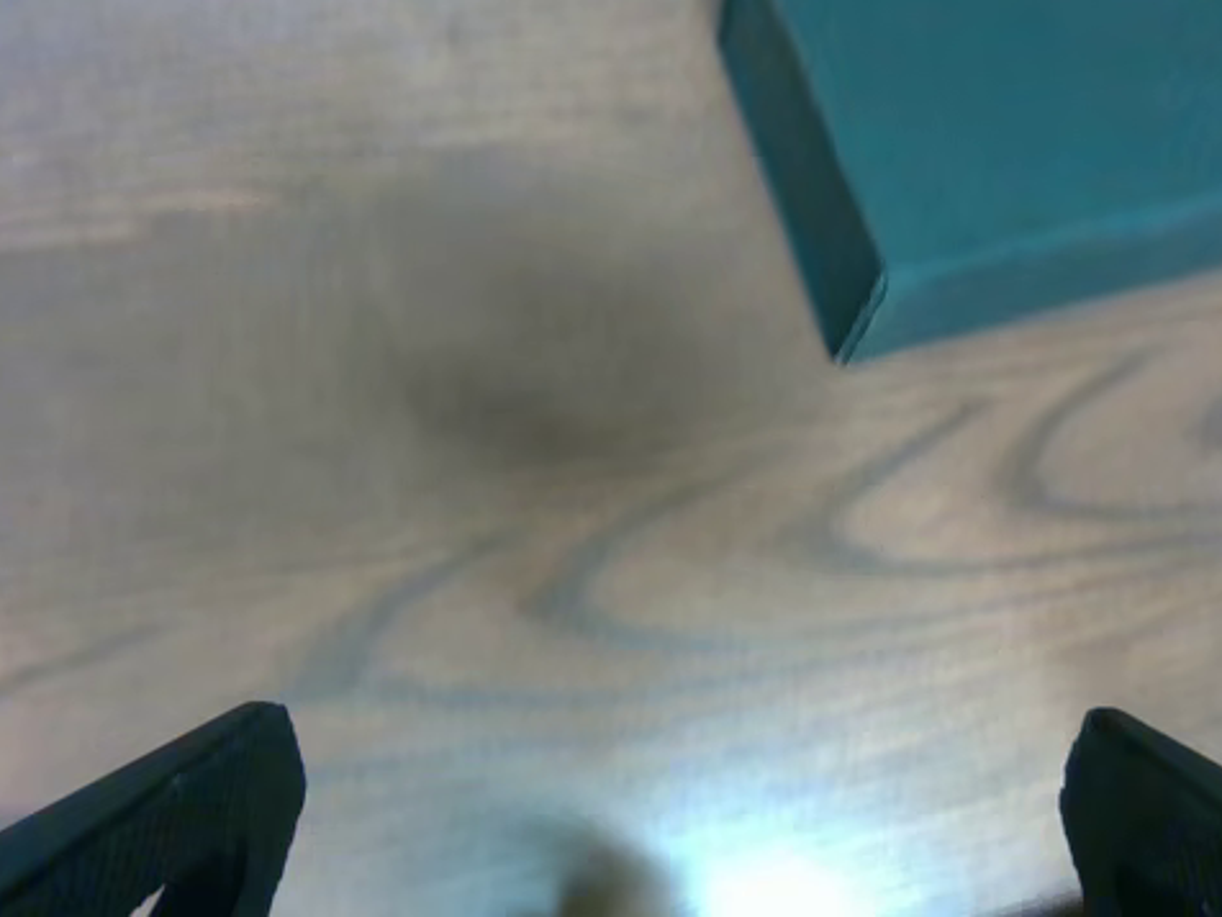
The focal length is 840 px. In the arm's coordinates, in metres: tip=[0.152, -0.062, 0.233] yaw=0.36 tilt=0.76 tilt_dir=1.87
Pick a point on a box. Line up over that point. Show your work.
Box: pixel (1038, 147)
Going straight down, the gripper lands at: (634, 722)
Error right in the picture ≈ 0.145 m
Error up in the picture ≈ 0.209 m
Picture right, in the arm's axes = (cos(yaw), sin(yaw)) = (cos(0.36), sin(0.36)) = (0.936, 0.352)
Picture up, in the arm's axes = (-sin(yaw), cos(yaw)) = (-0.352, 0.936)
Move = error right × picture right + error up × picture up = 0.145 × (0.936, 0.352) + 0.209 × (-0.352, 0.936) = (0.062, 0.247) m
Goal = tip + move = (0.152, -0.062) + (0.062, 0.247) = (0.214, 0.185) m
Length of the move = √(0.062² + 0.247²) = 0.255 m
Already lined up (within 0.02 m)? 0.255 ≥ 0.02, so no
